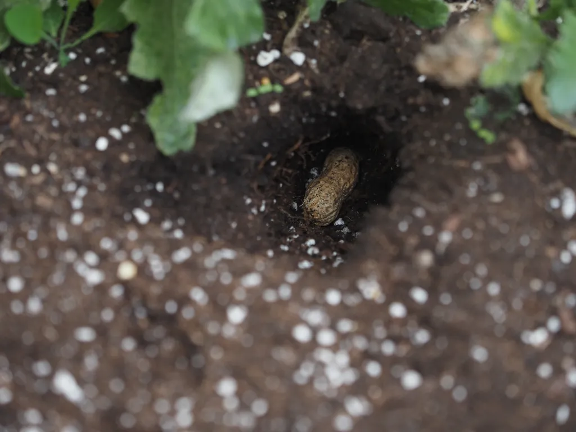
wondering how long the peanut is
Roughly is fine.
0.04 metres
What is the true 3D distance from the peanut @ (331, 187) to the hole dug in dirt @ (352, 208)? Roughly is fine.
0.02 metres
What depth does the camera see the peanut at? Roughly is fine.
0.38 metres
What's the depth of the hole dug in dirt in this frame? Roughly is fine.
0.39 metres
